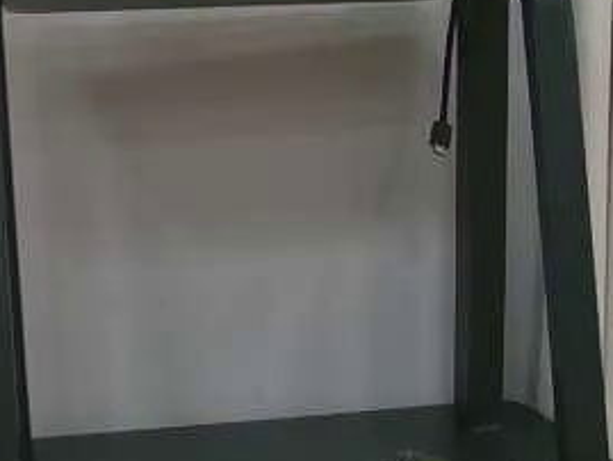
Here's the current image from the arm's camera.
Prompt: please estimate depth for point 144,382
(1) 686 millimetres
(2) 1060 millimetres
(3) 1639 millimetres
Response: 2

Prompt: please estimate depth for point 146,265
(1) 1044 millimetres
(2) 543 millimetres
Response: 1

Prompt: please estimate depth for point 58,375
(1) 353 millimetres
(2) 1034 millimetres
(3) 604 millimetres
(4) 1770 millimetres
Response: 2

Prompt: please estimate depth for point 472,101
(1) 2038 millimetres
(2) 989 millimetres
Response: 2

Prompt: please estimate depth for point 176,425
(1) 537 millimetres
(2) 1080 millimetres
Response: 2

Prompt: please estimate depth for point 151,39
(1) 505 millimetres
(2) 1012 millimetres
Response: 2

